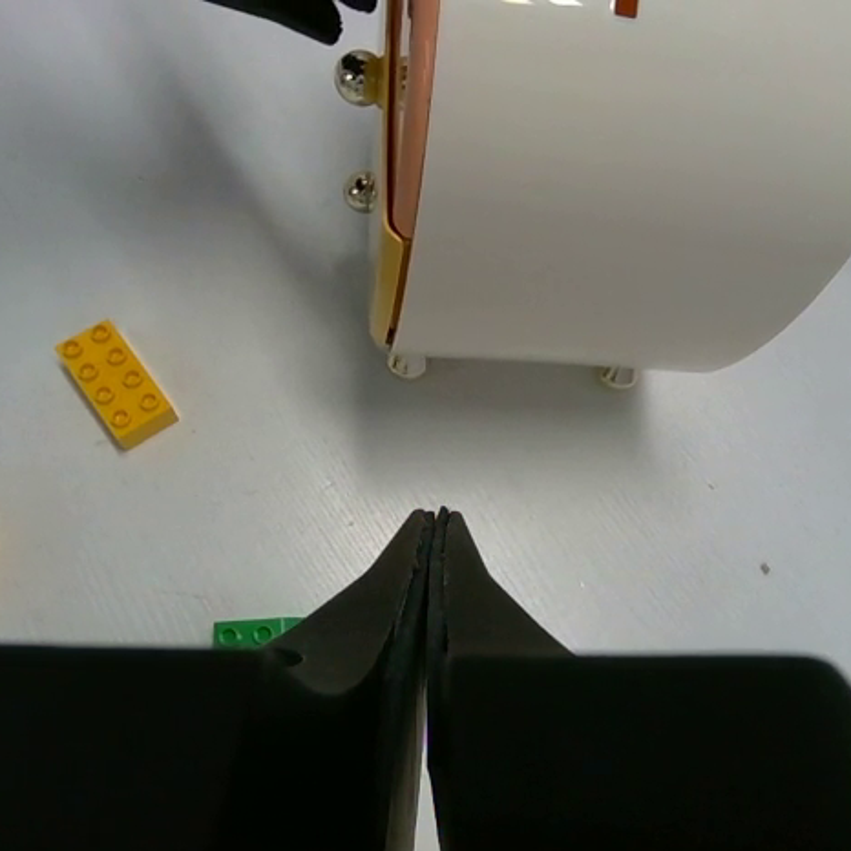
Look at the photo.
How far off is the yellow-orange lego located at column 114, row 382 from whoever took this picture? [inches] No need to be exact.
15 inches

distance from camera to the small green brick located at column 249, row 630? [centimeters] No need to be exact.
34 centimeters

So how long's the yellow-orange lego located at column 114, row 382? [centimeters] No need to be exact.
7 centimeters

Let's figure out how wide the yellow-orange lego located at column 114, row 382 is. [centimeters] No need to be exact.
3 centimeters

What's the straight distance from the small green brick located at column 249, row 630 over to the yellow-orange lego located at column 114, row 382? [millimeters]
148 millimeters

